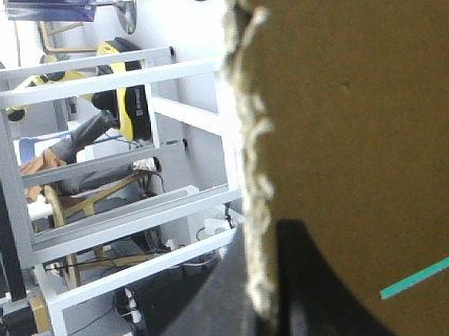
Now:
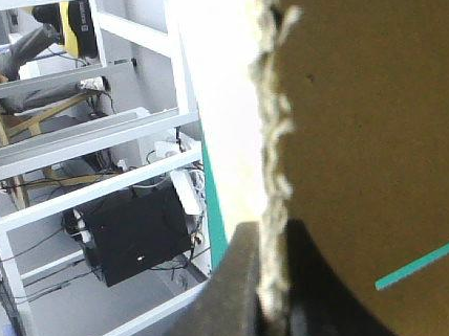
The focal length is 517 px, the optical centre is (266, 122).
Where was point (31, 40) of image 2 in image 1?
[91, 125]
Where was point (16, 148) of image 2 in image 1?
[72, 227]
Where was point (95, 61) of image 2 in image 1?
[148, 143]
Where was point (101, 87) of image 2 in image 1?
[152, 167]
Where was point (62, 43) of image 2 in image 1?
[118, 127]
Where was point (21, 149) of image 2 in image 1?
[77, 228]
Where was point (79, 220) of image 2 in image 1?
[130, 299]
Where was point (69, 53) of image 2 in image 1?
[124, 137]
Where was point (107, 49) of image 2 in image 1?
[160, 131]
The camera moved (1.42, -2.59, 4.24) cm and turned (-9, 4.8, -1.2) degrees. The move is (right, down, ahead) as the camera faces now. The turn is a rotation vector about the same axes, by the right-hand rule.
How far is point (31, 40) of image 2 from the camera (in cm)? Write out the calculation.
In image 1: (91, 125)
Lens distortion: small
Corrected for the turn = (91, 125) rotated by (9, -4.8, 1.2) degrees = (39, 38)
Shift in x = 39 - 31 = 8 px, too small to triangulate
Estimated depth ~ 332.2 cm
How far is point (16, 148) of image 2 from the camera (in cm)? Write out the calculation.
In image 1: (72, 227)
Lens distortion: small
Corrected for the turn = (72, 227) rotated by (9, -4.8, 1.2) degrees = (24, 142)
Shift in x = 24 - 16 = 8 px, too small to triangulate
Estimated depth ~ 199.3 cm
